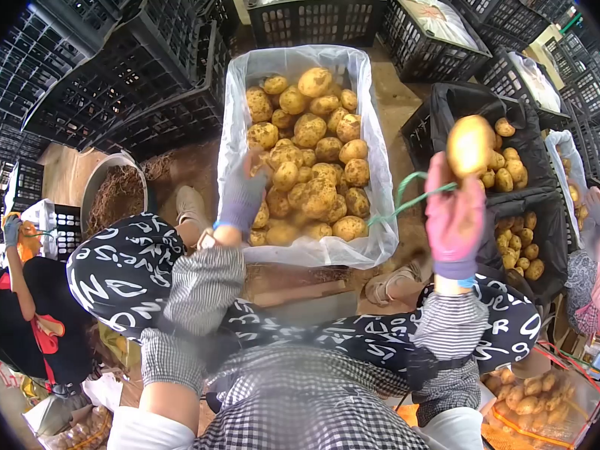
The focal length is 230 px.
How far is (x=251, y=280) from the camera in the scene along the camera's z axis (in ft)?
2.31

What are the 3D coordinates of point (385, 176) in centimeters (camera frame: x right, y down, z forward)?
(17.0, -9.8, 43.2)

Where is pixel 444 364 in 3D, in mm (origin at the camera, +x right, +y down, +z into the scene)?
(213, 206, 246)

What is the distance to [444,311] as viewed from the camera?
25.5 cm

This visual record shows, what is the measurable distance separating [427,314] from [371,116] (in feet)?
1.32

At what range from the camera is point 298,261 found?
0.41 meters

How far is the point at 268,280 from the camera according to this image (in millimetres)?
712

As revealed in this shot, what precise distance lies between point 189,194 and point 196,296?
52.9cm

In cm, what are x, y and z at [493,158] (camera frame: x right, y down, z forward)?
(66.3, -23.6, 56.2)

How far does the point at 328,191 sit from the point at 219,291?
28.6 centimetres

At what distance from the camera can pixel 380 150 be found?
0.43 m

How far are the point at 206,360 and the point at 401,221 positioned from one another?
2.319ft

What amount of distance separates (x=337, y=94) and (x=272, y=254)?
1.472ft

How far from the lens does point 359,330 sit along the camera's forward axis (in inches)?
16.11

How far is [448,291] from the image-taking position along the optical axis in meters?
0.26

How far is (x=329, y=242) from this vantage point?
43.4 cm

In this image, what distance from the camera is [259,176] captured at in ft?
1.18
